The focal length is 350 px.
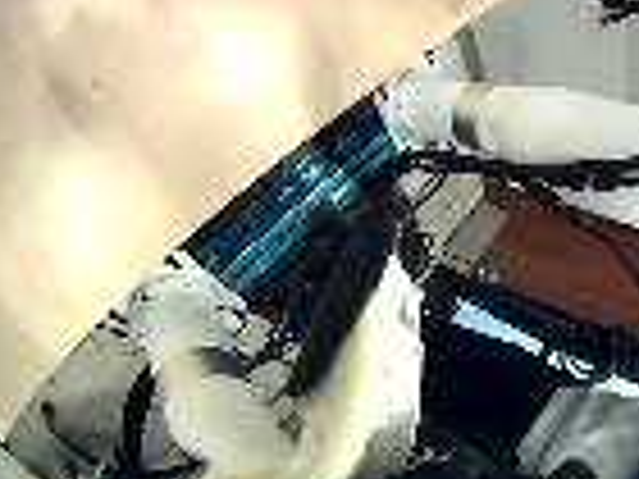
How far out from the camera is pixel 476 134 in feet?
1.214

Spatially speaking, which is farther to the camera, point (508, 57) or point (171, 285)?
point (508, 57)

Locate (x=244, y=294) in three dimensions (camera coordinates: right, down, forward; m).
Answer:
(-0.109, 0.080, 0.538)

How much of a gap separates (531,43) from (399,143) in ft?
3.214

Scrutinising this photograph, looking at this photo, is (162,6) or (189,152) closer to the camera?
(162,6)

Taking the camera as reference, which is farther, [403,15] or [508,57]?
[508,57]

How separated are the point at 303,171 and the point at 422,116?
182mm

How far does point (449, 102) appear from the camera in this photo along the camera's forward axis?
402 mm

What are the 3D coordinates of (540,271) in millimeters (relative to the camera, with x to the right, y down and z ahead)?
(947, 203, 1377)

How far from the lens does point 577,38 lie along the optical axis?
808 millimetres

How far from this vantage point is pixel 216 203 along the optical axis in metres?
0.398

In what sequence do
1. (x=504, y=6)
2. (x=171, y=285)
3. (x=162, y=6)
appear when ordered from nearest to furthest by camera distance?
(x=162, y=6) < (x=171, y=285) < (x=504, y=6)

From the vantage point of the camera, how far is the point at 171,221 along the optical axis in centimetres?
38.4

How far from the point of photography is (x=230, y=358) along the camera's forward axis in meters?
0.386

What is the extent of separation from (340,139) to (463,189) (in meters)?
1.409

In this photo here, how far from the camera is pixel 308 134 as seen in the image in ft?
1.339

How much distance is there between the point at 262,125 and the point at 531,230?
1.550m

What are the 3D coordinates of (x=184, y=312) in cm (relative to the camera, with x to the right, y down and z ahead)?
(-15.7, 8.9, 42.4)

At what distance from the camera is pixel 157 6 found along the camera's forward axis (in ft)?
0.918

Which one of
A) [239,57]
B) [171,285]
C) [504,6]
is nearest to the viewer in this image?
[239,57]

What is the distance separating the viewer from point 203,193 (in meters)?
0.386

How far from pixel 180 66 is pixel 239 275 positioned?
28.8cm

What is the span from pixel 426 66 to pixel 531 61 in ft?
3.154
